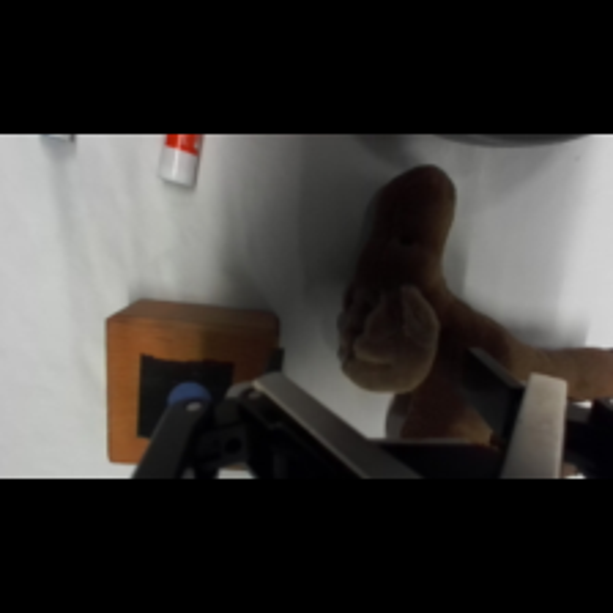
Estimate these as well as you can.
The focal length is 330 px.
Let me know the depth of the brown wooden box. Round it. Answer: Approx. 7 inches
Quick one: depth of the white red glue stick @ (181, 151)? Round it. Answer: Approx. 7 inches
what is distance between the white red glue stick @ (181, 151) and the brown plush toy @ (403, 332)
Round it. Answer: Approx. 6 inches
